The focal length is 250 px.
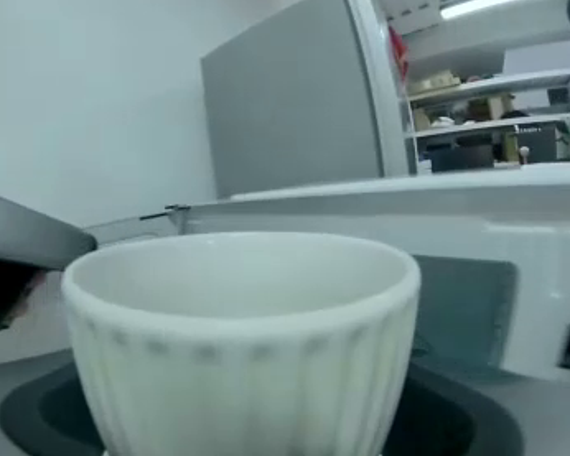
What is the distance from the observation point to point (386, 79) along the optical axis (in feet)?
1.444

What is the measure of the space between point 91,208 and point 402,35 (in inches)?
152.15

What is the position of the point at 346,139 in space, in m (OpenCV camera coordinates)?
(0.136, -0.192, 0.524)

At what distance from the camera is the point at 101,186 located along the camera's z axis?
0.584 metres

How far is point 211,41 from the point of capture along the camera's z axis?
2.786ft

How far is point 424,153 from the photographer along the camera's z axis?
2.829m

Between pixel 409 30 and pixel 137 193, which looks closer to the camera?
pixel 137 193

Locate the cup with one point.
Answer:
(242, 386)

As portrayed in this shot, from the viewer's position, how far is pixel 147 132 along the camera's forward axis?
26.85 inches

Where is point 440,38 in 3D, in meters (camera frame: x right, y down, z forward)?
(2.066, -2.382, 2.532)

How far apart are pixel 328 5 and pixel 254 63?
238 millimetres

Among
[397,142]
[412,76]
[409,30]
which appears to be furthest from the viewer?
[412,76]

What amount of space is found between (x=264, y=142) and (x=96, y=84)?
0.545 metres

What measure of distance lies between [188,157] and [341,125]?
530mm

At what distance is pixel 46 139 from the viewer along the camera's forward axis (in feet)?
1.517

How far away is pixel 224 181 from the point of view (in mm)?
731

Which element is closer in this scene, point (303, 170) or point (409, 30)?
point (303, 170)

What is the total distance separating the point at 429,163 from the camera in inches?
104.83
